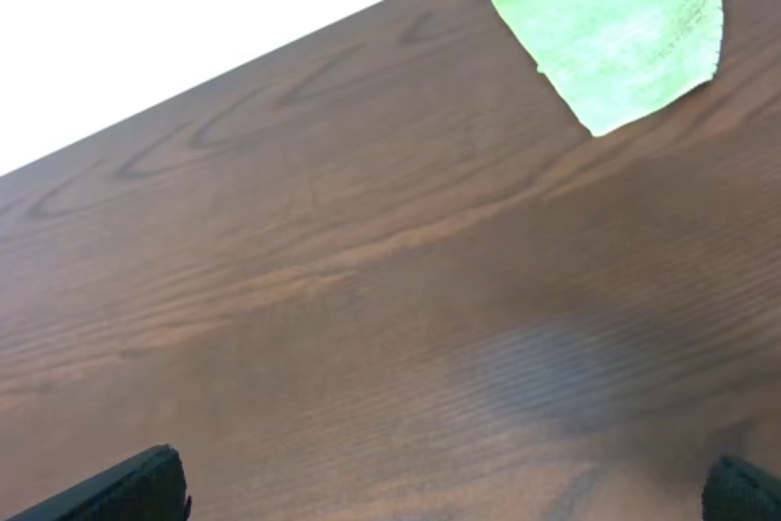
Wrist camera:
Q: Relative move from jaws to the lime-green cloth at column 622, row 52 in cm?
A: right 14, up 7, forward 38
